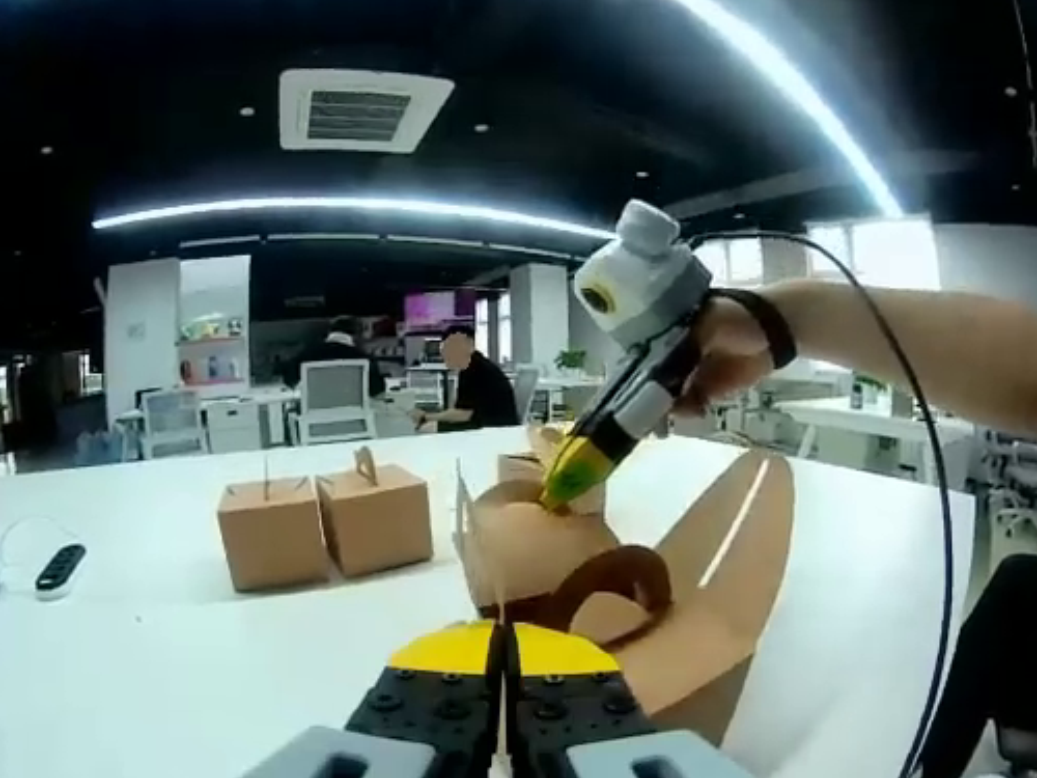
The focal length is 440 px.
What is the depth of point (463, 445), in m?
1.054
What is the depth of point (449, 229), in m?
4.787
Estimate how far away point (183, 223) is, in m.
3.199
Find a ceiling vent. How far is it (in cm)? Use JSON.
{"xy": [330, 108], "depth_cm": 186.5}
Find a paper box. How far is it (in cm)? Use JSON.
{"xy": [372, 507], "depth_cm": 39.6}
